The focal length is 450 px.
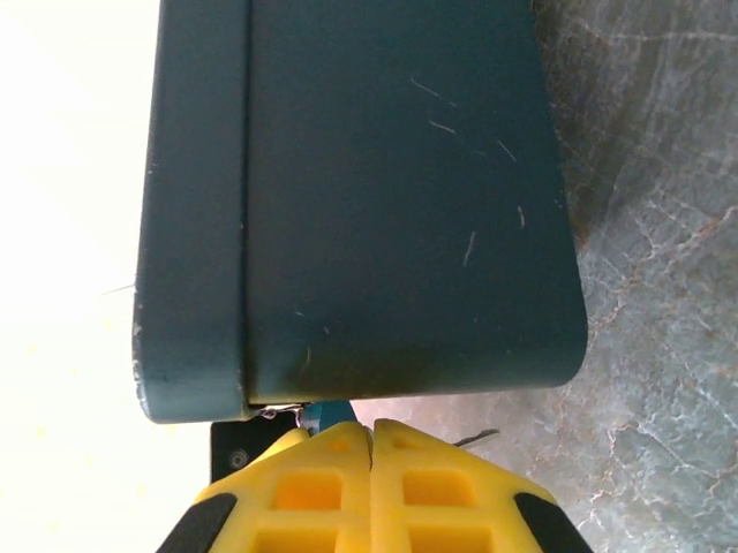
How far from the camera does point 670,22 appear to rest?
8.6 centimetres

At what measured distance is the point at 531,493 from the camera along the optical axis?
0.210 ft

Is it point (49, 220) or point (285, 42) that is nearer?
point (285, 42)

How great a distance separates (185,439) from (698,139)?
783mm

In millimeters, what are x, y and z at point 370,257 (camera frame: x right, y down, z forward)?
(0, -3, 76)

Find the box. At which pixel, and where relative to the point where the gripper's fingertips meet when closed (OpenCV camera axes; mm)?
(392, 196), offset (3, -49, -14)

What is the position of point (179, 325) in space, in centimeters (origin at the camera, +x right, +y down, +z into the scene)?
(-3.0, 0.8, 6.8)

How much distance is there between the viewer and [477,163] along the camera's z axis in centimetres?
8.3

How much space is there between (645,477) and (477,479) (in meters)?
0.095

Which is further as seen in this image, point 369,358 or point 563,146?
point 563,146

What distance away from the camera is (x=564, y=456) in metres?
0.168

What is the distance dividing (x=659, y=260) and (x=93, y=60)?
0.537 m

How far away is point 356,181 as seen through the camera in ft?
0.258

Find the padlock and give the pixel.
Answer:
(331,413)

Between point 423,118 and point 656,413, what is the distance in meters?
0.100

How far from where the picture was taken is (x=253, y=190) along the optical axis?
0.247 ft

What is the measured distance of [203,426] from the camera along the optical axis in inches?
28.62

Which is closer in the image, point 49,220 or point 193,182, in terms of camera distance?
point 193,182

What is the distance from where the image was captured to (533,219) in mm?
83
